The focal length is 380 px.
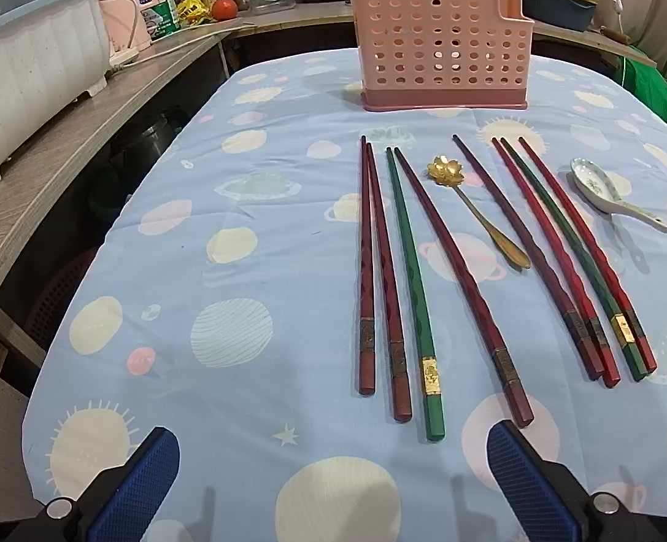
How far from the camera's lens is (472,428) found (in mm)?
148

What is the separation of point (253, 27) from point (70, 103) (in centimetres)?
45.2

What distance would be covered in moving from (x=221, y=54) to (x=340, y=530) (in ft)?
2.936

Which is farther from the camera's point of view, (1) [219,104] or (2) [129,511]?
(1) [219,104]

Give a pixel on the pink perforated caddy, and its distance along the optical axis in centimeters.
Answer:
[443, 43], 30.9 centimeters

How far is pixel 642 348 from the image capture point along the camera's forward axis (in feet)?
0.500

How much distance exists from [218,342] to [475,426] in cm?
13.7

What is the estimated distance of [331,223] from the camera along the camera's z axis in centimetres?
25.0

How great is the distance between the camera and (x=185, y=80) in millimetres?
677

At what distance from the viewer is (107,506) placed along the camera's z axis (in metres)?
0.062

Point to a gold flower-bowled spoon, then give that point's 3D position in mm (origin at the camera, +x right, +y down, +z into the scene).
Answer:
(477, 212), at (97, -41, 243)

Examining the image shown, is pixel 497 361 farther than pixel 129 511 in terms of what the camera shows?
Yes

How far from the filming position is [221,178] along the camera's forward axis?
0.311 metres

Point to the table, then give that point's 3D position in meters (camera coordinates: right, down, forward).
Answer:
(268, 120), at (-0.068, -0.163, 0.379)

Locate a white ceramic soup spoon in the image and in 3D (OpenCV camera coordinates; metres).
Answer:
[615, 194], at (0.226, -0.070, 0.239)

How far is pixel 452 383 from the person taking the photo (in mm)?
164

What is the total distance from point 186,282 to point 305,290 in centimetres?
8.0

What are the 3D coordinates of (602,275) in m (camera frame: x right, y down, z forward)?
(0.169, -0.002, 0.194)

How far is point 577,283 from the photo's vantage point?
0.188 m

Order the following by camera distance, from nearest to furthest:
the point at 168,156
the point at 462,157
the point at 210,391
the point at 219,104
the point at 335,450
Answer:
1. the point at 335,450
2. the point at 210,391
3. the point at 462,157
4. the point at 168,156
5. the point at 219,104

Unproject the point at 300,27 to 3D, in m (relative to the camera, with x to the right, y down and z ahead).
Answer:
(-0.072, -0.567, 0.740)
